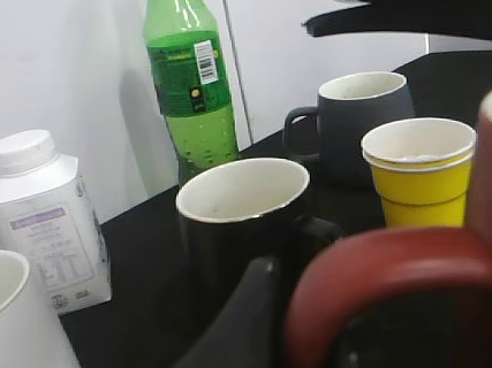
### Straight-line distance, the grey mug @ (357,121) to the black mug @ (249,224)? (in meters) Just the number.
0.192

### How far is the small white carton from where the picture was taken? (in meters) Just the number.
0.363

### Estimate how far from the lens the green bottle is. (in meters) Just the number.
0.444

### closer one? the black mug @ (249,224) / the grey mug @ (357,121)
black mug

